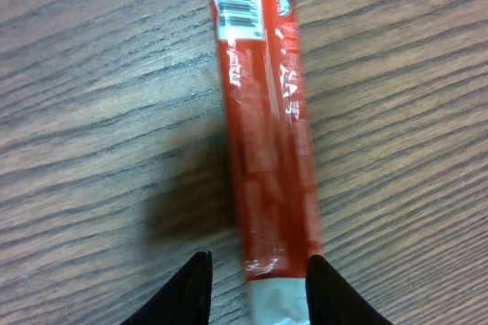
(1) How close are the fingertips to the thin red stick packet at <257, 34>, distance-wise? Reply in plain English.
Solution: The thin red stick packet at <257, 34> is located 7.9cm from the end effector's fingertips.
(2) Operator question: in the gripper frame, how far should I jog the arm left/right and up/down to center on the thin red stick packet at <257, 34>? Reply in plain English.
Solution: The in-plane displacement from the gripper axis to the thin red stick packet at <257, 34> amounts to 0.2cm left and 6.9cm up.
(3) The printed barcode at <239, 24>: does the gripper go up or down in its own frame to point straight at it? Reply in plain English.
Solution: In gripper coordinates, pointing straight at the printed barcode at <239, 24> requires the gripper to move up.
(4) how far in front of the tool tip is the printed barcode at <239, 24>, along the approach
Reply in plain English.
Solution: Along the gripper's pointing direction, the printed barcode at <239, 24> lies ahead of the fingertips by 3.8cm.
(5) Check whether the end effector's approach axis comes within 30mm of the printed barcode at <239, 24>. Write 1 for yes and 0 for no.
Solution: 0
